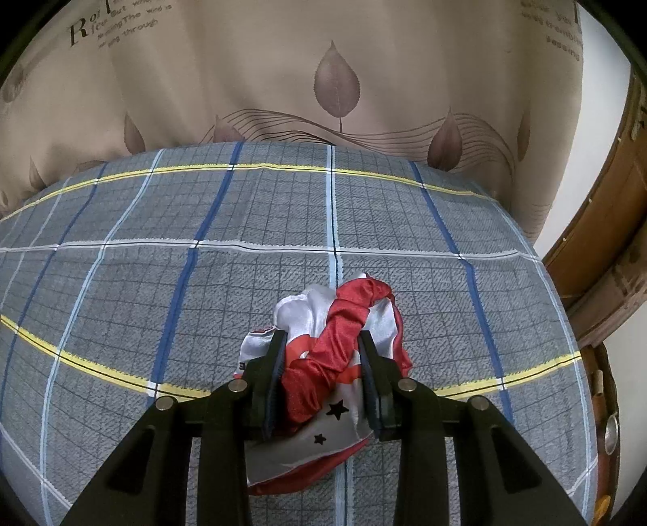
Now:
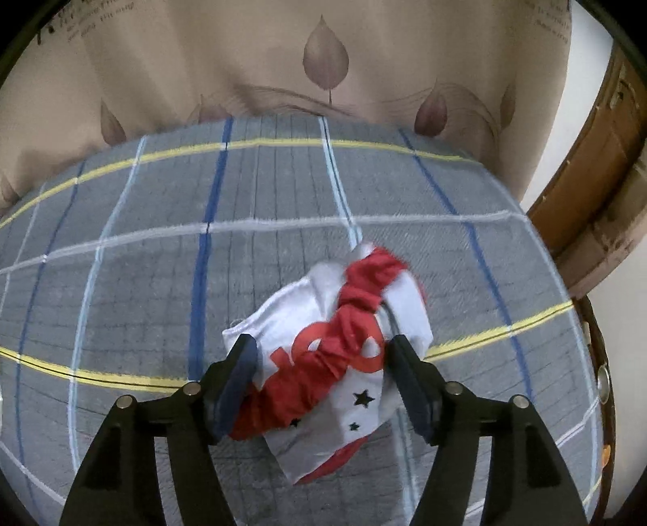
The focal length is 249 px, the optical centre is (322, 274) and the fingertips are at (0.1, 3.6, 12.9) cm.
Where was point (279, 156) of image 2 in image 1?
[280, 182]
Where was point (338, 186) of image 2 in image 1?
[332, 216]
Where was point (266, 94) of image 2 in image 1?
[278, 120]
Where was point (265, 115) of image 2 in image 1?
[275, 140]
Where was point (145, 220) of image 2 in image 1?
[146, 229]
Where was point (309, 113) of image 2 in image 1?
[319, 141]
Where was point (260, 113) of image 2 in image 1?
[271, 137]
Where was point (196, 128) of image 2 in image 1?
[208, 147]
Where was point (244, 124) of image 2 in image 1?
[252, 147]
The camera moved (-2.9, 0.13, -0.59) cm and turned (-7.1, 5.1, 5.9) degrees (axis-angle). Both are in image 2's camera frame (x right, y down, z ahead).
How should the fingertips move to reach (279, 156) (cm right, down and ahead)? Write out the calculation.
Match in image 1: (280, 182)
Lens distortion: small
Without the rotation = (280, 182) rotated by (7.1, -5.1, -5.9) degrees = (242, 149)
Parallax in x = 242 - 279 = -37 px
Pixels from centre = 242 - 322 = -80 px
Depth = (focal length · move right - pixels from centre · move ahead) / parallax = (249 · (-2.9) - (-80) · (-0.59)) / (-37) = (-722.1 - 47.2) / (-37) = -769.3 / (-37) = 20.8 cm
Right of the camera ≈ -3.9 cm
Down from the camera ≈ -10.8 cm
From the fingertips = (right, down, depth) - fingertips = (-3.9, -10.8, 20.8) - (0.1, 3.6, 12.9) = (-4.0, -14.4, 7.9) cm
Would the fingertips close on that exact spot? no
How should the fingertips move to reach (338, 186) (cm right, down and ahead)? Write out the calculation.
Match in image 1: (332, 216)
Lens distortion: small
Without the rotation = (332, 216) rotated by (7.1, -5.1, -5.9) degrees = (302, 183)
Parallax in x = 302 - 338 = -36 px
Pixels from centre = 302 - 322 = -20 px
Depth = (focal length · move right - pixels from centre · move ahead) / parallax = (249 · (-2.9) - (-20) · (-0.59)) / (-36) = (-722.1 - 11.8) / (-36) = -733.9 / (-36) = 20.4 cm
Right of the camera ≈ 1.3 cm
Down from the camera ≈ -7.5 cm
From the fingertips = (right, down, depth) - fingertips = (1.3, -7.5, 20.4) - (0.1, 3.6, 12.9) = (1.2, -11.1, 7.5) cm
Would the fingertips close on that exact spot? no
